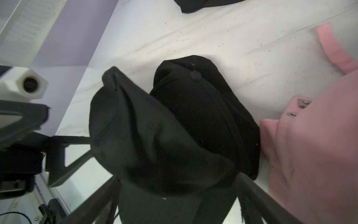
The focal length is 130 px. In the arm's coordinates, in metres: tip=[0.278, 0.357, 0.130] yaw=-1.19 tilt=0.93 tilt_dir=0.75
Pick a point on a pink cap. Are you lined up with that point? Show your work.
Pink cap: pixel (310, 147)
Going straight down, the gripper lands at: (209, 172)
Gap right in the image: about 0.097 m
Gap up in the image: about 0.024 m
Image right, in the arm's axes = (cos(yaw), sin(yaw)) = (cos(-1.19), sin(-1.19)) = (0.372, -0.928)
Image up, in the arm's axes = (-sin(yaw), cos(yaw)) = (0.928, 0.372)
Move = gap right * image right + gap up * image up = 0.097 * (0.372, -0.928) + 0.024 * (0.928, 0.372) = (0.058, -0.081) m
Target = tip + move = (0.278, 0.357) + (0.058, -0.081) = (0.336, 0.276) m
Length of the move = sqrt(0.058^2 + (-0.081)^2) = 0.100 m
Lined up (within 0.02 m)? 0.100 >= 0.02, so no
